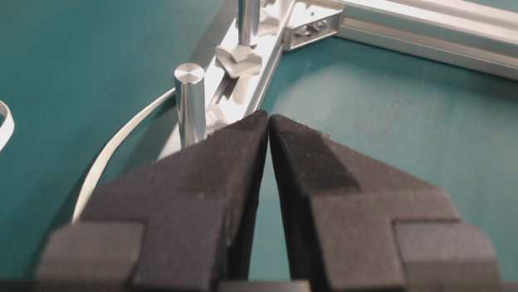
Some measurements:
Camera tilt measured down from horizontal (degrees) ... 50
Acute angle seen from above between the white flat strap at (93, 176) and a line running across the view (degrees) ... 61
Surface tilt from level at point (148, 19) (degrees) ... 0
